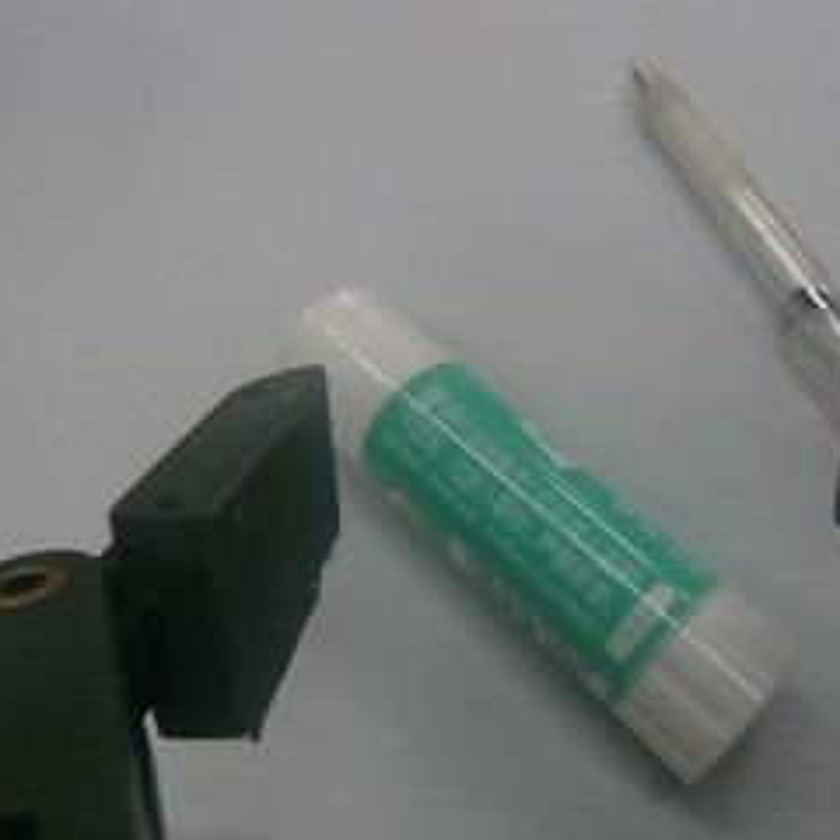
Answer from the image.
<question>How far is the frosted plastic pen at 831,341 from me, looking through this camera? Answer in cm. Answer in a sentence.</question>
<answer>Relative to the camera, the frosted plastic pen at 831,341 sits at a depth of 14.7 cm.</answer>
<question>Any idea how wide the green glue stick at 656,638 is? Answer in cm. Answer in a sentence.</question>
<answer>The width of the green glue stick at 656,638 is 2.4 cm.</answer>
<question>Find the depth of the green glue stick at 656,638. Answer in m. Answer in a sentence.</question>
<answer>The depth of the green glue stick at 656,638 is 0.103 m.</answer>
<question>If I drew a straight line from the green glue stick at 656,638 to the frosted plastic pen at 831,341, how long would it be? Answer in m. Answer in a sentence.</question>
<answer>distance from the green glue stick at 656,638 to the frosted plastic pen at 831,341 is roughly 0.075 m</answer>
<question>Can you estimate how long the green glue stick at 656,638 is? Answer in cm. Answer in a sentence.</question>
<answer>Physically, the green glue stick at 656,638 is about 9.8 cm in length.</answer>
